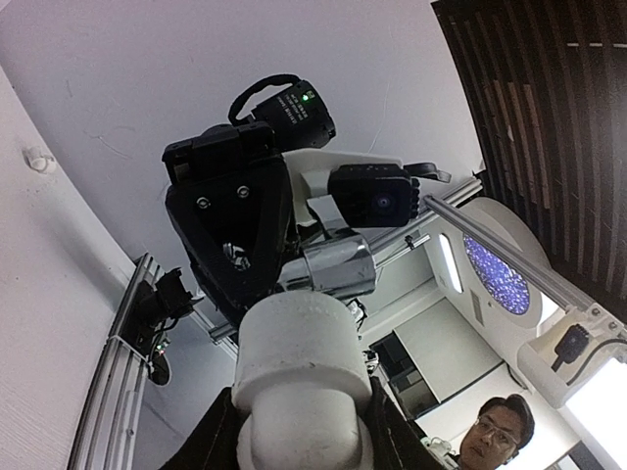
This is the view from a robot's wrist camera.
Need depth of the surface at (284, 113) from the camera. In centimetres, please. 24.2
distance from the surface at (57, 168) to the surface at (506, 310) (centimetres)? 385.8
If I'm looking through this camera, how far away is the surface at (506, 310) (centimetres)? 310.5
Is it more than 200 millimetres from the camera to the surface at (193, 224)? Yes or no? no
